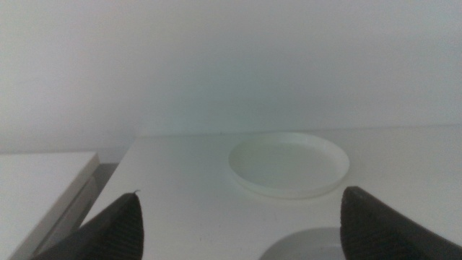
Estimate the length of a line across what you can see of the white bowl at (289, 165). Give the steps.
True size ≈ 18.9 cm
Edges: (230, 165), (349, 165)
Size in the image = 349 - 230 = 119 px
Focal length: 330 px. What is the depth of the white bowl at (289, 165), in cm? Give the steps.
Depth = focal length × true size / size in the image = 330 × 18.9 / 119 = 52.4 cm
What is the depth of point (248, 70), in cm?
60.9
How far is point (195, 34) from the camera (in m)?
0.580
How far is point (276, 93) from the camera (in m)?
0.629
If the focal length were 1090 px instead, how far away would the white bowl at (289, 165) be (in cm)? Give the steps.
Depth = focal length × true size / size in the image = 1090 × 18.9 / 119 = 173.1 cm
